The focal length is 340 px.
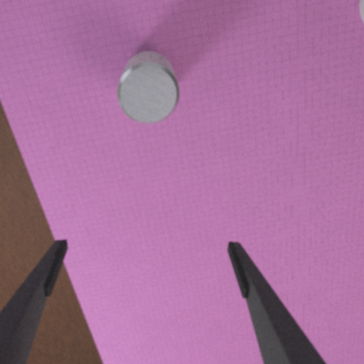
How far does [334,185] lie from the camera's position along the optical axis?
60.9 centimetres

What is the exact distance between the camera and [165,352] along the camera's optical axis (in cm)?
77.8

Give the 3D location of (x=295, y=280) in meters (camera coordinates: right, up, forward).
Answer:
(0.224, -0.195, 0.705)

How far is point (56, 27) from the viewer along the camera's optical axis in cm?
45.3

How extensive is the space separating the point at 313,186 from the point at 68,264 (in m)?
0.466

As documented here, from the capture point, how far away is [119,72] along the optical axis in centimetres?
48.8

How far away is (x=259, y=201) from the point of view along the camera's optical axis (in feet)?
2.006

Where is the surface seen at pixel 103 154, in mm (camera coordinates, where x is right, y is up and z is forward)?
(-127, 44, 545)

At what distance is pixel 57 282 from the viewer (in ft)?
5.063

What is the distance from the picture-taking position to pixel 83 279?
663mm

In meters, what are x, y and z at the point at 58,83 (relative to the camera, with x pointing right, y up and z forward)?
(-0.181, 0.145, 0.487)

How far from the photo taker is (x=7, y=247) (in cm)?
143.2

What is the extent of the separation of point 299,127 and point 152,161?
9.47 inches

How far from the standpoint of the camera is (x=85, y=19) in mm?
452
